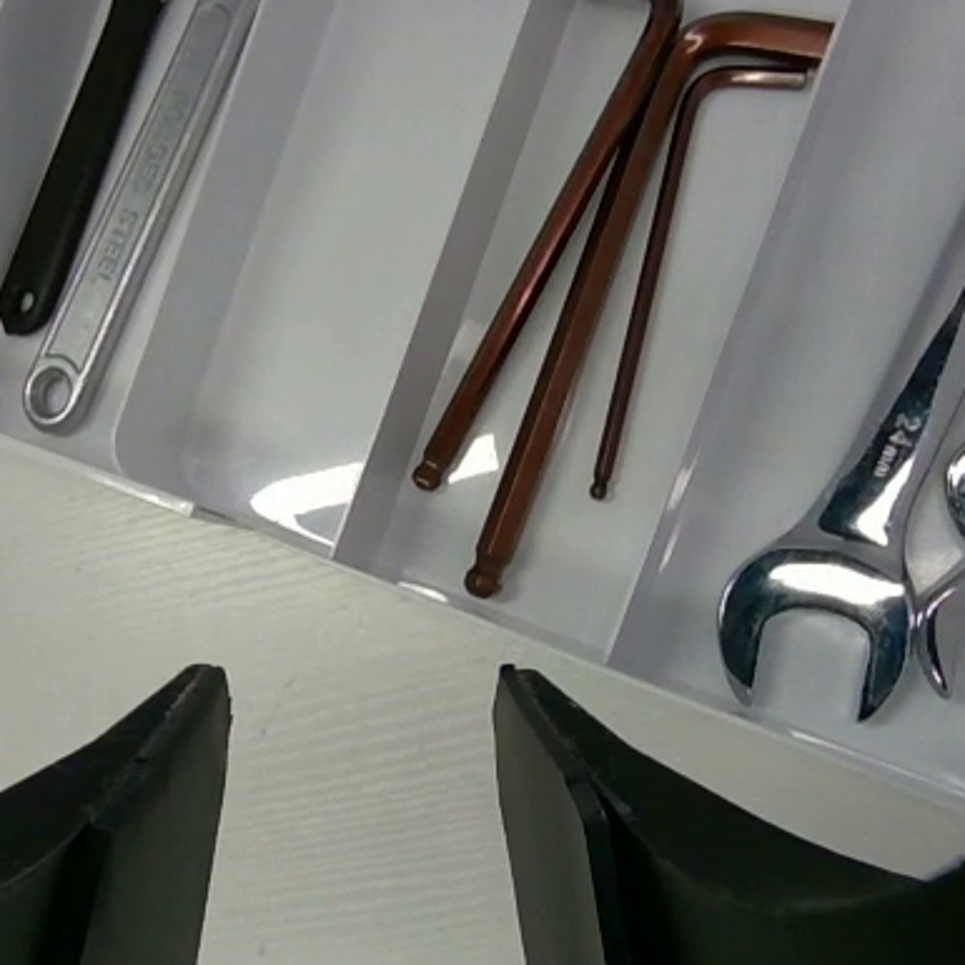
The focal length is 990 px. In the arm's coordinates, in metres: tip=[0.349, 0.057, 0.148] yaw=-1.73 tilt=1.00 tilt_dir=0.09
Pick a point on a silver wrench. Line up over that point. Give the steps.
Silver wrench: at (835, 565)
Where the gripper would land: (548, 669)
Gap right in the picture ~ 0.076 m
Gap up in the picture ~ 0.026 m
Picture right, in the arm's axes = (cos(yaw), sin(yaw)) = (cos(-1.73), sin(-1.73)) = (-0.159, -0.987)
Picture up, in the arm's axes = (-sin(yaw), cos(yaw)) = (0.987, -0.159)
Move = gap right * picture right + gap up * picture up = 0.076 * (-0.159, -0.987) + 0.026 * (0.987, -0.159) = (0.014, -0.079) m
Target = tip + move = (0.349, 0.057) + (0.014, -0.079) = (0.363, -0.022) m
Distance to move = sqrt(0.014**2 + (-0.079)**2) = 0.080 m
Already lined up (within 0.02 m)? 0.080 >= 0.02, so no
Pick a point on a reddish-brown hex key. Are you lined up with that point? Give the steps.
Reddish-brown hex key: at (647, 66)
Where the gripper would land: (548, 669)
Gap right in the picture ~ 0.036 m
Gap up in the picture ~ 0.165 m
Picture right, in the arm's axes = (cos(yaw), sin(yaw)) = (cos(-1.73), sin(-1.73)) = (-0.159, -0.987)
Picture up, in the arm's axes = (-sin(yaw), cos(yaw)) = (0.987, -0.159)
Move = gap right * picture right + gap up * picture up = 0.036 * (-0.159, -0.987) + 0.165 * (0.987, -0.159) = (0.157, -0.062) m
Target = tip + move = (0.349, 0.057) + (0.157, -0.062) = (0.506, -0.005) m
Distance to move = sqrt(0.157**2 + (-0.062)**2) = 0.169 m
Lined up (within 0.02 m)? 0.169 >= 0.02, so no
